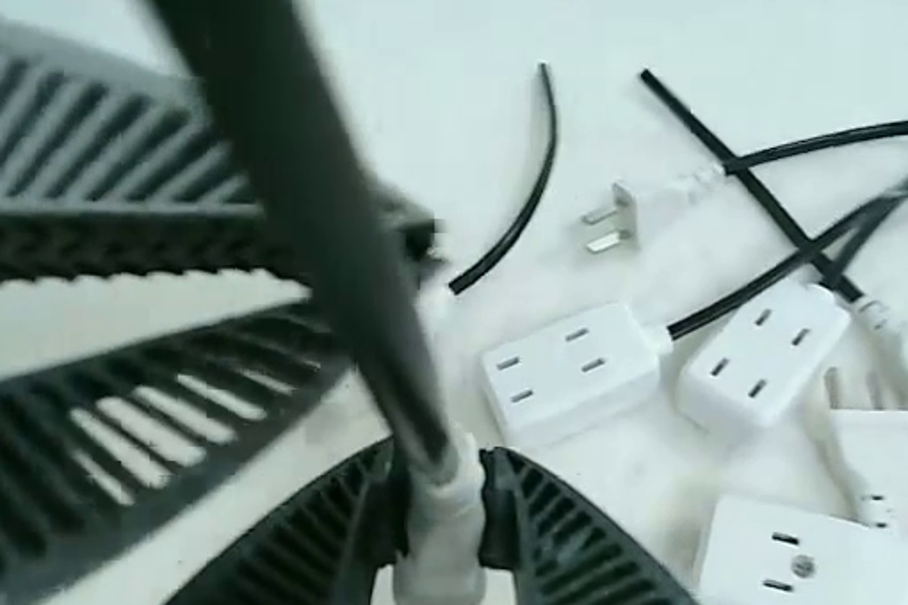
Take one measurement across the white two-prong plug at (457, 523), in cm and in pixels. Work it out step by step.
Actual span ~ 1.2 cm
Opposite edges: (408, 523), (485, 523)
Apparent span = 485 - 408 = 77 px
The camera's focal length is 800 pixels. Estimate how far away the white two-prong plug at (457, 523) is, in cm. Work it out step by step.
Distance from the camera = focal length * actual span / apparent span = 800 * 1.2 / 77 = 12.5 cm
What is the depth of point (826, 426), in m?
0.232
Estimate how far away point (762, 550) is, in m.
0.202
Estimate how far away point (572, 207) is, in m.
0.292
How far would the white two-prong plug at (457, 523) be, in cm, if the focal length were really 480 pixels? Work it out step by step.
Distance from the camera = focal length * actual span / apparent span = 480 * 1.2 / 77 = 7.5 cm
